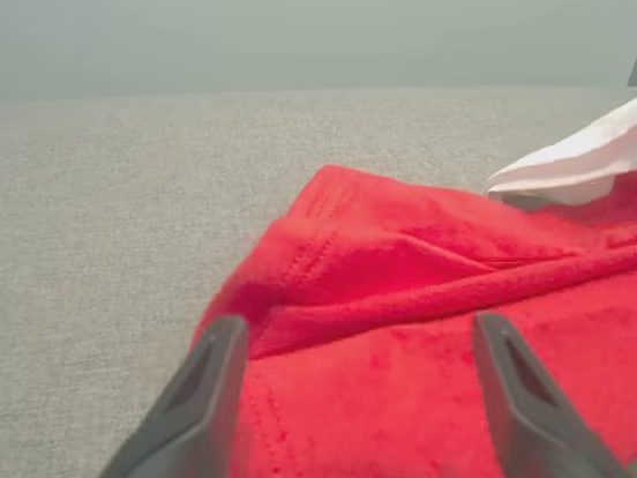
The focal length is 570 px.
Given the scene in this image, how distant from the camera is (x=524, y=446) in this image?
0.247 feet

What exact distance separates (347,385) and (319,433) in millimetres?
16

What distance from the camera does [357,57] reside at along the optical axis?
691 millimetres

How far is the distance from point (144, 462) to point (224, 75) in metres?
0.656

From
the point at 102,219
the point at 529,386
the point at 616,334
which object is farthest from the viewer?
the point at 102,219

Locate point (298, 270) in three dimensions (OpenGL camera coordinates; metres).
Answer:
(-0.006, -0.010, -0.174)

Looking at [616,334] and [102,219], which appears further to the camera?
[102,219]

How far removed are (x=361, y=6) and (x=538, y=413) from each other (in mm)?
649

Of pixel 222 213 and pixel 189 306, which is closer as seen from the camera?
pixel 189 306

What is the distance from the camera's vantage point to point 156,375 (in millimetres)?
185

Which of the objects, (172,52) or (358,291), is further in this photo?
(172,52)

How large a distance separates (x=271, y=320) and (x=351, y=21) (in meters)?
0.568

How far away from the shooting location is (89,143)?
0.314 meters

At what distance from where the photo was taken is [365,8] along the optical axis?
659 mm

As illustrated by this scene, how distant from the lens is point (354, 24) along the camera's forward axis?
66.9cm

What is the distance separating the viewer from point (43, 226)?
24.8 centimetres

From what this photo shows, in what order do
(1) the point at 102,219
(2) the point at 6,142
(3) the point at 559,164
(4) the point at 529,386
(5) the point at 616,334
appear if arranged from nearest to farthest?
(4) the point at 529,386, (5) the point at 616,334, (3) the point at 559,164, (1) the point at 102,219, (2) the point at 6,142

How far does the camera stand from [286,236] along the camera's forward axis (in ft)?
0.580

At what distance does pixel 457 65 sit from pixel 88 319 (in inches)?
24.41

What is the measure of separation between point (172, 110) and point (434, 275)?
228 mm

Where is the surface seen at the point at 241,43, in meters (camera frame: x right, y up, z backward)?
(-0.087, 0.221, -0.664)

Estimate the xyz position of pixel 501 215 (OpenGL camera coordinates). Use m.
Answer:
(0.065, 0.008, -0.202)

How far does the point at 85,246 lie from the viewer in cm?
23.7
